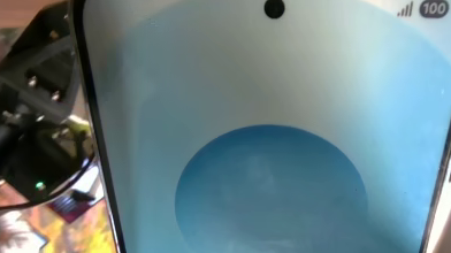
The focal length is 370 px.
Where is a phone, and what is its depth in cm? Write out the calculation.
Location: (276, 81)
Edge pixels: (102, 169), (448, 169)
Size in pixels = 448 - 102 = 346 px
Actual size: about 7.3 cm
Distance from the camera = focal length * actual size / size in pixels = 370 * 7.3 / 346 = 7.8 cm
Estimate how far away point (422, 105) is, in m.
0.072
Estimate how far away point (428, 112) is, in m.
0.073
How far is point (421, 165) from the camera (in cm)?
7.7
